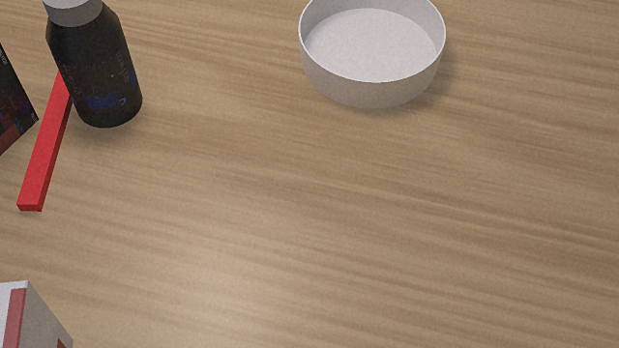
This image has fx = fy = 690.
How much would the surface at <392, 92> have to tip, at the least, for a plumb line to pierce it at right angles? Approximately 87°
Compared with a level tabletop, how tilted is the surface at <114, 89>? Approximately 90°
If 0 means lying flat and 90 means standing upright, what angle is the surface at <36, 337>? Approximately 90°
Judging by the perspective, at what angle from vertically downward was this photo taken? Approximately 35°
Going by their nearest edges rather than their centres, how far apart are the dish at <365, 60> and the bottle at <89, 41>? Approximately 10.6 cm
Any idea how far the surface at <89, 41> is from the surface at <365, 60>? Approximately 18.0 cm
